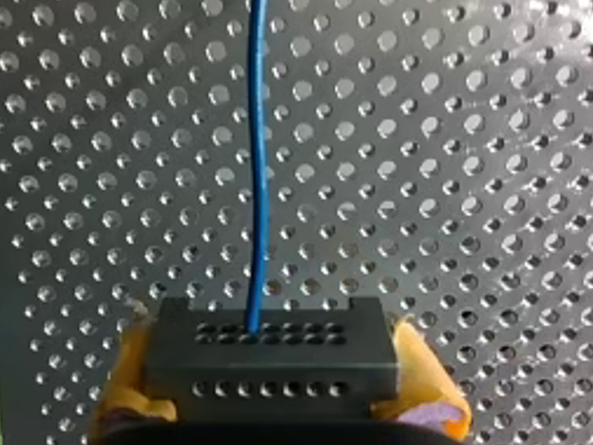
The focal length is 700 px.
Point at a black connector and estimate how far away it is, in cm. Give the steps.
Pixel: (270, 347)
Edges: (144, 359), (394, 359)
Apparent span = 394 - 144 = 250 px
Actual span ≈ 4.2 cm
Distance = focal length × actual span / apparent span = 700 × 4.2 / 250 = 11.8 cm
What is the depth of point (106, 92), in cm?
34.0
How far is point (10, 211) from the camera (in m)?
0.363
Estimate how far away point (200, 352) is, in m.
0.120
